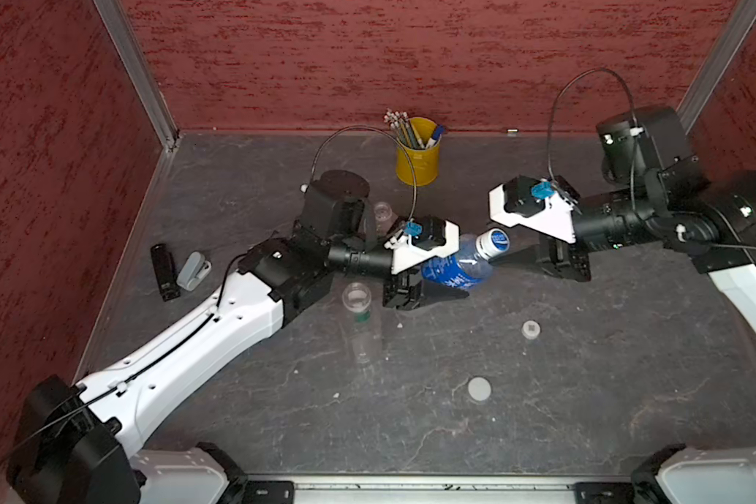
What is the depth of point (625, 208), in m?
0.505
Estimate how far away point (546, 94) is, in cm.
118.6
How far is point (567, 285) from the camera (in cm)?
99.5
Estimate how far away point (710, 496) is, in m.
0.582
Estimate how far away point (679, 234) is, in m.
0.436
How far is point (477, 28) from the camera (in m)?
1.051
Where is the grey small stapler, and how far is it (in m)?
(197, 269), 0.971 m
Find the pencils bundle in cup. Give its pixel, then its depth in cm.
(402, 125), 101.6 cm
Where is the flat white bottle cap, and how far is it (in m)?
(479, 388), 0.868 m
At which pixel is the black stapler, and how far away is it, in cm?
(164, 267), 97.1 cm
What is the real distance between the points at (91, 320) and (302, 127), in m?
0.587
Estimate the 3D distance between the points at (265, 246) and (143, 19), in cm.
70.0
